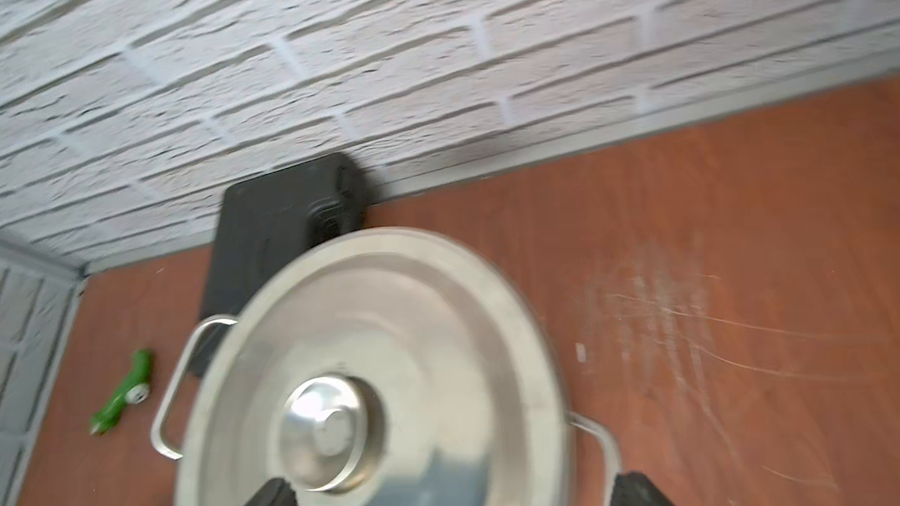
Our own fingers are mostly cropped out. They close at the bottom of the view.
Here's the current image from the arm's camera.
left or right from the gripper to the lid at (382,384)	Left
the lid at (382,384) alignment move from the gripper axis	Left 4.9 cm and down 8.8 cm
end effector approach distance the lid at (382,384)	13.4 cm
